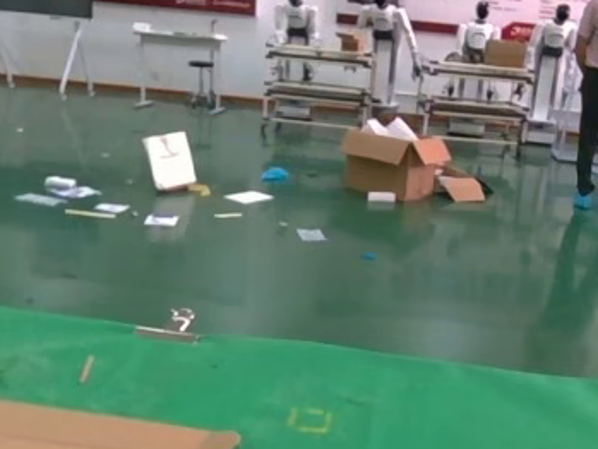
(1) please estimate depth for the surface at (513, 14)
Roughly is fine. Write numbers in words.
Solution: nineteen feet
(2) Give me the depth of the surface at (36, 268). Roughly is fine. Write numbers in words.
Solution: ten feet
(3) does the camera sit more than 20 feet from the surface at (477, 292)
Solution: no
